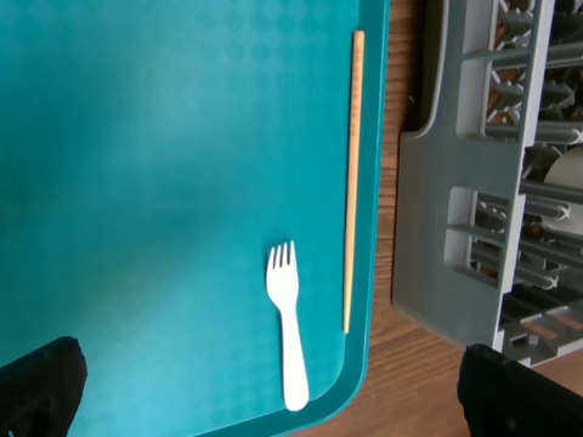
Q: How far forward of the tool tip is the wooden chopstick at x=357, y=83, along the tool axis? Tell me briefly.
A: 22.8 centimetres more.
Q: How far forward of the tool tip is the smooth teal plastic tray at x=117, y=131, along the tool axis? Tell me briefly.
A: 16.7 centimetres more.
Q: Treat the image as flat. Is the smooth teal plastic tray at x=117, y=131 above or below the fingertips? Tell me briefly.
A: The smooth teal plastic tray at x=117, y=131 appears above the fingertips in the image.
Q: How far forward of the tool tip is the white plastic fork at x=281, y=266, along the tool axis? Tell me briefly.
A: 18.3 centimetres more.
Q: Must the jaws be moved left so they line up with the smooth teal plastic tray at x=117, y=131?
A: Yes.
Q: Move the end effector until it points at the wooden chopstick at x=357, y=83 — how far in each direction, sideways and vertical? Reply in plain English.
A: 6.1 centimetres to the right and 3.6 centimetres up, then it's aligned.
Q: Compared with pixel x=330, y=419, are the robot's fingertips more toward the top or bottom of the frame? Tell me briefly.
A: The robot's fingertips are closer to the top edge than pixel x=330, y=419.
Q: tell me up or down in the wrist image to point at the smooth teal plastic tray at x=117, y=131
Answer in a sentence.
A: Camera frame says up.
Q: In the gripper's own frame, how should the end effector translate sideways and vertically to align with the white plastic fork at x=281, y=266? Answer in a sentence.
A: Aligning the claw with the white plastic fork at x=281, y=266 in the gripper frame takes 0.6 centimetres to the right and 9.2 centimetres down.
